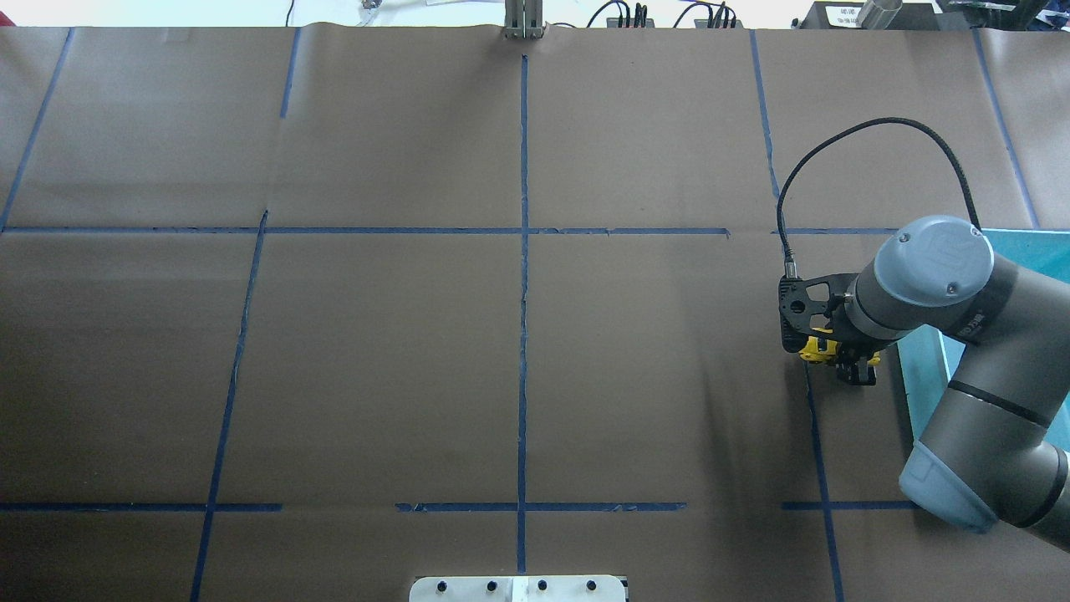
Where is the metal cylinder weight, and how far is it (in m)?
(873, 14), 1.080 m
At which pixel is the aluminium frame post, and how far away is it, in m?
(524, 18), 0.991 m
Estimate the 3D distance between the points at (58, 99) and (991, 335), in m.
1.329
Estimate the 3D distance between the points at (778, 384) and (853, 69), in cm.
59.5
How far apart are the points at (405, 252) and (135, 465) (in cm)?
45.2
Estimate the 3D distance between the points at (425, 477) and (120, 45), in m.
0.930
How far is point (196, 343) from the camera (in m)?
0.829
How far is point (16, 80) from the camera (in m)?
0.984
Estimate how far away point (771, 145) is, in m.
0.959
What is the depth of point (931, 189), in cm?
93.0
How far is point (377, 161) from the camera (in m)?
0.938
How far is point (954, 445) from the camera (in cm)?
48.7
